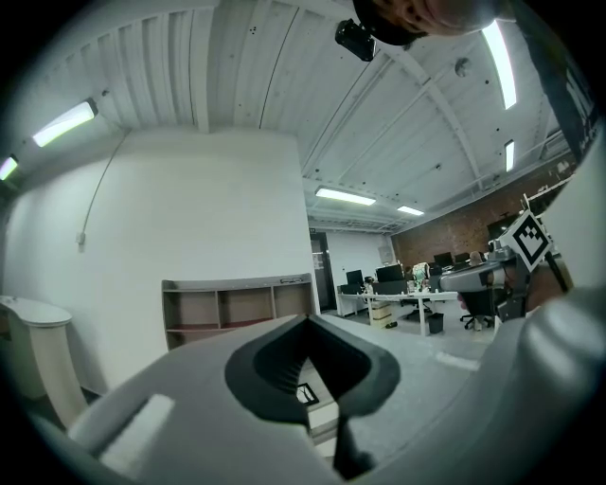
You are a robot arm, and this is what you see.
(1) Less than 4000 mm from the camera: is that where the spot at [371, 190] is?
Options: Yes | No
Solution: Yes
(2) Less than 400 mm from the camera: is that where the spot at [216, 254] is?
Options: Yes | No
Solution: No
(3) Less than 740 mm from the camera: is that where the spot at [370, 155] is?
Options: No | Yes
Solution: No
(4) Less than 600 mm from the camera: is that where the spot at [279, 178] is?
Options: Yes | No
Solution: No
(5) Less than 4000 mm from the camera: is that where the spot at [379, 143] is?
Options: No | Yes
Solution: Yes
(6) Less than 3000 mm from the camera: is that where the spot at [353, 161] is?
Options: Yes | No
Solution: Yes
